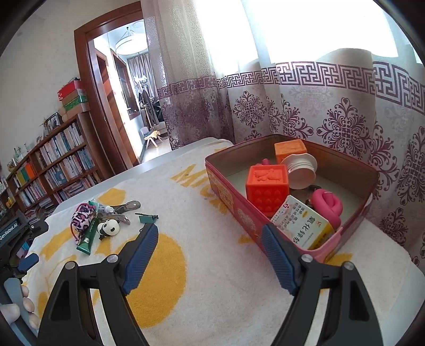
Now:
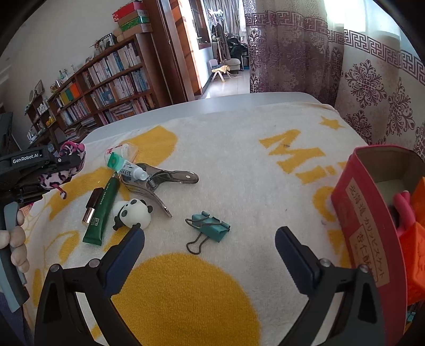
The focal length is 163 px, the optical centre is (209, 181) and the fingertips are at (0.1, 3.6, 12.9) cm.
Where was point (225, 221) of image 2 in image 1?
[155, 214]
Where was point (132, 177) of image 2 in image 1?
[105, 212]
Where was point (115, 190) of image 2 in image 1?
[96, 222]
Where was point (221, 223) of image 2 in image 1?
[153, 215]
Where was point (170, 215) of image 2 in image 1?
[129, 223]
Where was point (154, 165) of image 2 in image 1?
[115, 205]
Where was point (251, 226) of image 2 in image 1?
[168, 213]
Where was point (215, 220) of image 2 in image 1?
[150, 215]
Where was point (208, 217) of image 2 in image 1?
[147, 215]
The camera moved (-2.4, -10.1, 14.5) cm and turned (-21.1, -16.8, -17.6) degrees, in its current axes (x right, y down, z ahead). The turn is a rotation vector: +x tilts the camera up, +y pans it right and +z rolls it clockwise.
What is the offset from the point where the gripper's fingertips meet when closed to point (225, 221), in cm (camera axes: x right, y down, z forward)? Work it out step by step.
Match in image 1: (155, 214)
Lens distortion: small
Corrected for the turn = (155, 214) rotated by (21.1, 16.8, 17.6) degrees = (206, 144)
Shift in y = 144 - 221 = -77 px
Pixels from centre = 144 - 181 = -37 px
Depth = (focal length * move down - pixels from centre * move ahead) / shift = (163 * (-10.1) - (-37) * 14.5) / (-77) = (-1646.3 - (-536.5)) / (-77) = -1109.8 / (-77) = 14.4 cm
Right of the camera = (x - centre x) * depth / focal length = (225 - 209) * 14.4 / 163 = 1.4 cm
Down from the camera = (y - centre y) * depth / focal length = (221 - 181) * 14.4 / 163 = 3.5 cm
From the fingertips = (right, down, depth) - fingertips = (1.4, 3.5, 14.4) - (0.1, 3.6, 12.9) = (1.3, -0.1, 1.5) cm
If I closed now, would that point be between the fingertips? maybe
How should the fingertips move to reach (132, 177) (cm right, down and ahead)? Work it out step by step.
Match in image 1: (105, 212)
Lens distortion: large, but it mostly cancels out here
Corrected for the turn = (105, 212) rotated by (21.1, 16.8, 17.6) degrees = (166, 129)
Shift in y = 129 - 177 = -48 px
Pixels from centre = 129 - 181 = -52 px
Depth = (focal length * move down - pixels from centre * move ahead) / shift = (163 * (-10.1) - (-52) * 14.5) / (-48) = (-1646.3 - (-754)) / (-48) = -892.3 / (-48) = 18.6 cm
Right of the camera ≈ -9.4 cm
Down from the camera ≈ -0.5 cm
From the fingertips = (right, down, depth) - fingertips = (-9.4, -0.5, 18.6) - (0.1, 3.6, 12.9) = (-9.5, -4.1, 5.7) cm
If I closed now, would that point be between the fingertips? no
